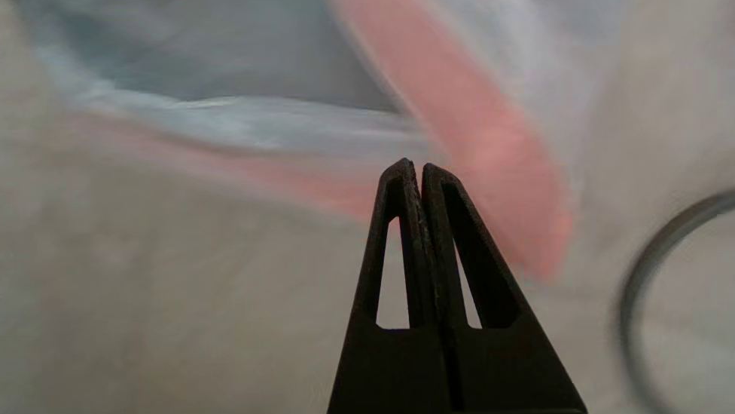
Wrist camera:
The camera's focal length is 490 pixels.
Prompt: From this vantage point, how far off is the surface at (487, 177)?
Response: approx. 43.5 cm

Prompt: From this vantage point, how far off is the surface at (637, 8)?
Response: approx. 39.3 cm

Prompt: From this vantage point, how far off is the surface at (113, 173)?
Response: approx. 50.6 cm

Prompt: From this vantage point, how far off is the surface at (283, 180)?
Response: approx. 47.1 cm

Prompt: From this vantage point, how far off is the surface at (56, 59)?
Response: approx. 49.8 cm

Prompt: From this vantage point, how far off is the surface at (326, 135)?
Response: approx. 44.9 cm

